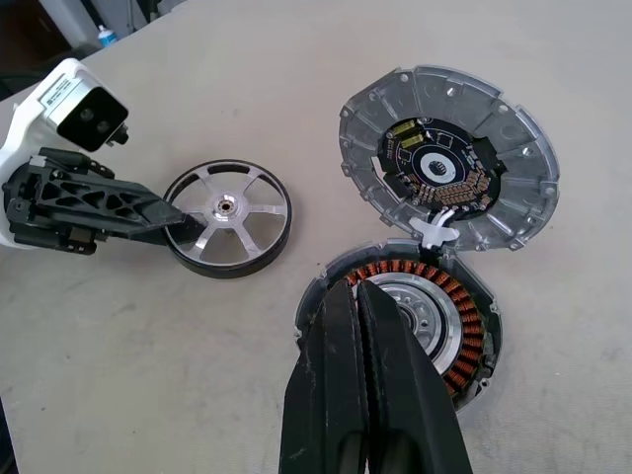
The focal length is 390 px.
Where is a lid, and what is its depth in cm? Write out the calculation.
Pixel: (455, 165)
Edges: (343, 158), (555, 158)
Apparent size = 555 − 343 = 212 px
Physical size ≈ 8.5 cm
Depth = focal length × physical size / apparent size = 390 × 8.5 / 212 = 15.6 cm
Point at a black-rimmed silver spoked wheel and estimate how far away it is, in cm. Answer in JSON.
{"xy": [240, 202], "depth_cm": 25.4}
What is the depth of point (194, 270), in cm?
24.3
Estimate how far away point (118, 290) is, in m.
0.258
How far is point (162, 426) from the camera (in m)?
0.192
